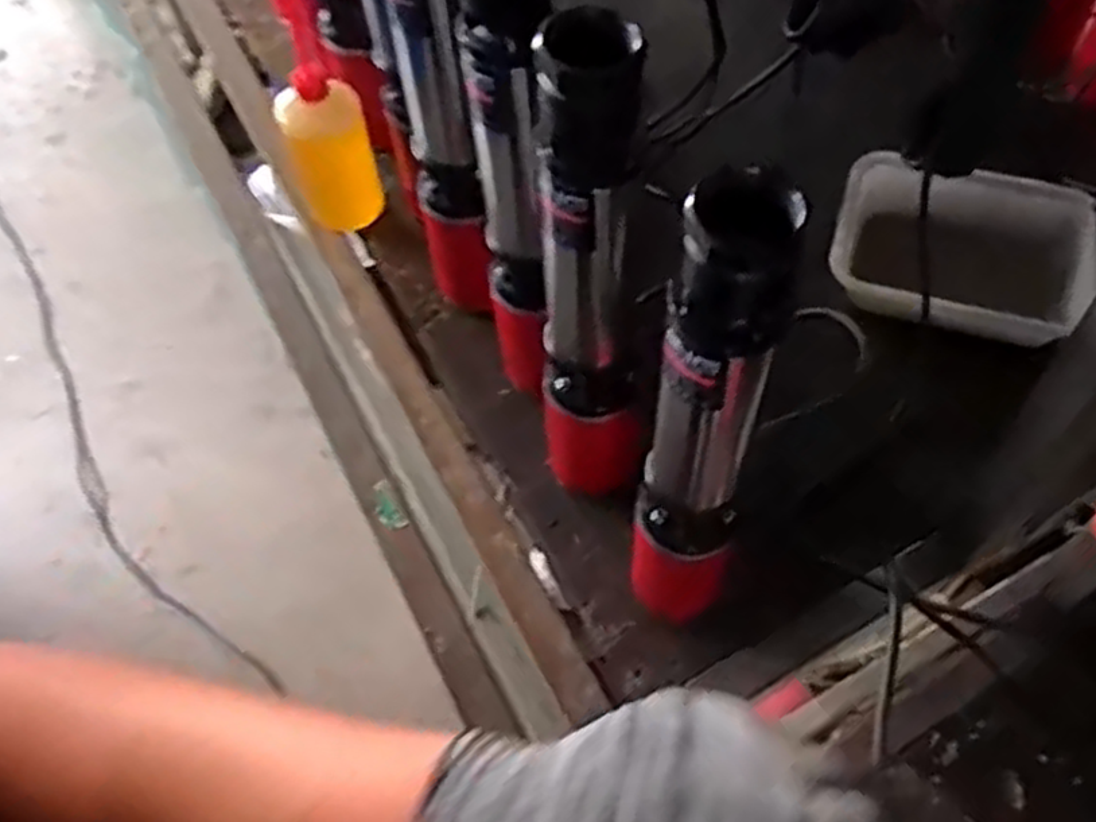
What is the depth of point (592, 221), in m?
0.603
